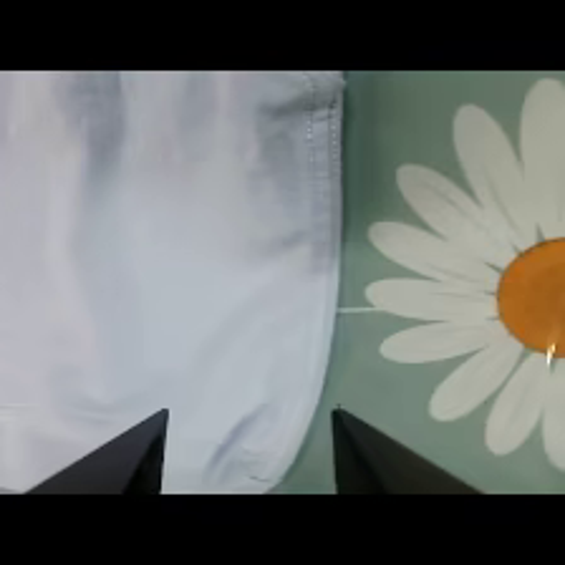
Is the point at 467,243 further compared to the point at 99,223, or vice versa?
the point at 99,223

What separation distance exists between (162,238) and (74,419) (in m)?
0.138

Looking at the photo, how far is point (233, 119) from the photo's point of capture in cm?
20.2

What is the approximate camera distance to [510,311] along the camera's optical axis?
186mm

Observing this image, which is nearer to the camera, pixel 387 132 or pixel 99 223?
pixel 387 132

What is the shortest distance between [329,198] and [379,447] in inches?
3.40

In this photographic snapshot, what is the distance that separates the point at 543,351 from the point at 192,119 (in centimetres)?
14.3

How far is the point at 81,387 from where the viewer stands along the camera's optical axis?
1.013 ft

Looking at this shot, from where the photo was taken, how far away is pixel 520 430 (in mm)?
204

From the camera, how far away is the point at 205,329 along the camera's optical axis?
0.253 metres

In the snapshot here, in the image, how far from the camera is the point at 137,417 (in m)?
0.302

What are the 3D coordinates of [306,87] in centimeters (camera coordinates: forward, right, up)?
(18.5, 2.0, 7.2)

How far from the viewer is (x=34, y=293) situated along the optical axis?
289mm

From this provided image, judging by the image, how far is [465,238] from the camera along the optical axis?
0.602 feet

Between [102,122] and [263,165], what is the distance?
71 millimetres

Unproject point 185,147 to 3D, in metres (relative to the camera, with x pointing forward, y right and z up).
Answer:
(0.216, -0.022, 0.062)

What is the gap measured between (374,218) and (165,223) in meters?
0.088

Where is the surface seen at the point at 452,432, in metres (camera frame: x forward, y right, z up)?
(0.217, 0.078, -0.044)

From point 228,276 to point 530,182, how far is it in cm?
11.4

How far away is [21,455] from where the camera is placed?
36.7 centimetres
